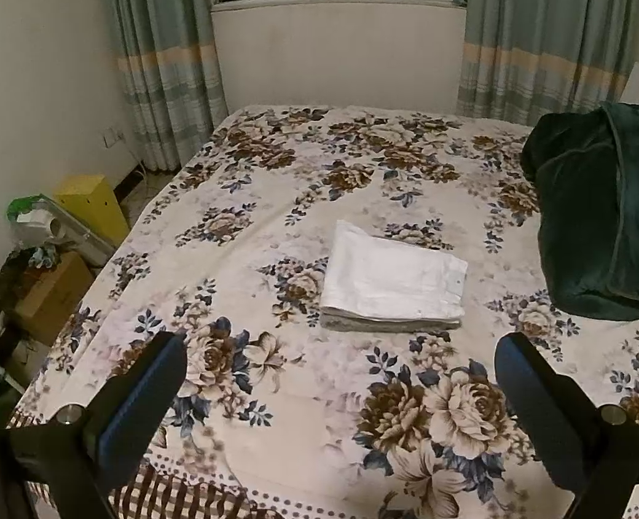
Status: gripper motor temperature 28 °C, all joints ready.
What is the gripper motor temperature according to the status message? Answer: The gripper motor temperature is 28 °C.
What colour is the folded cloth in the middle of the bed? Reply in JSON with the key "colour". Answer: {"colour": "white"}
Tell me the distance between the camera and the surface at x=232, y=258. Answer: The camera is 1.06 m from the surface at x=232, y=258.
Judging from the image, how far is the floral bedspread at x=310, y=422 from the dark green blanket at x=631, y=210? Answer: Roughly 0.96 m.
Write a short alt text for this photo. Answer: Two black gripper fingers reach over a bed with a flowery cover and a neatly folded cloth on it.
whats closer to the camera the dark green blanket at x=631, y=210 or the surface at x=491, y=162 Answer: Closer: the dark green blanket at x=631, y=210
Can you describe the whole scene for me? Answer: This is a bedroom seen from a gripper whose two dark fingers show at the bottom corners. A bed with a floral cover fills most of the view, with a folded cloth near the middle and a bundle of dark fabric at the right. Curtains hang at the back, and boxes and other items are piled on the floor to the left.
